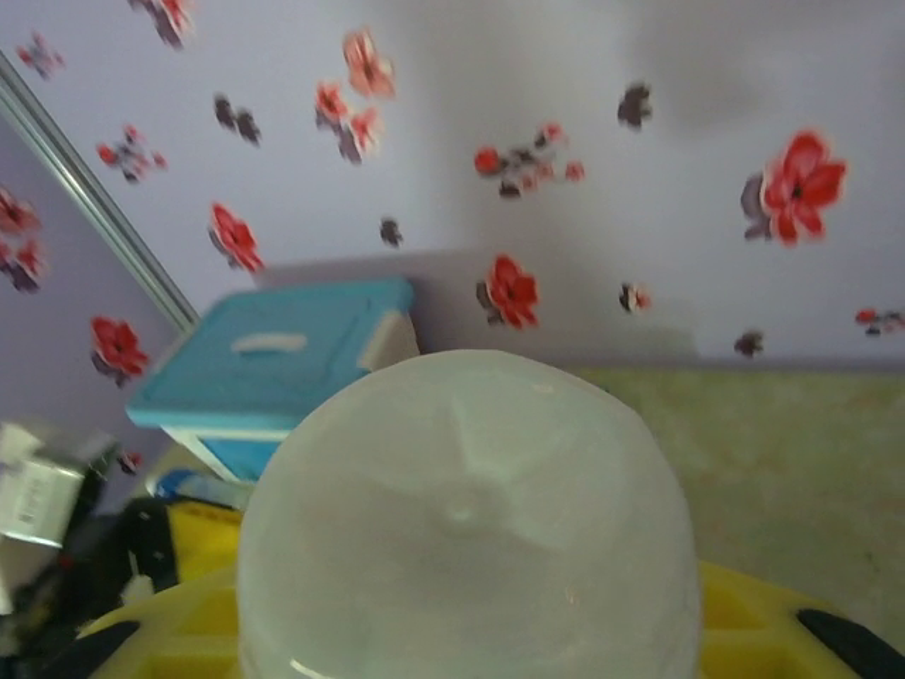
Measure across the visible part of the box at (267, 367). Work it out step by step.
Physical span ≈ 32.8 cm
Edge pixels: (175, 439), (382, 278)
Span in the image = sqrt((382 - 175)^2 + (439 - 278)^2) = 262 px
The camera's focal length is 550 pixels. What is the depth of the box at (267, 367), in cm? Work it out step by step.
Distance from the camera = focal length * physical span / span in the image = 550 * 32.8 / 262 = 68.9 cm
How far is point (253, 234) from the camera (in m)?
0.80
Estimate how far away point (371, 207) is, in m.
0.70
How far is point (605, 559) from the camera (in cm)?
5.9
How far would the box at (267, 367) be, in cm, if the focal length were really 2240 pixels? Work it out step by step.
Distance from the camera = focal length * physical span / span in the image = 2240 * 32.8 / 262 = 280.4 cm
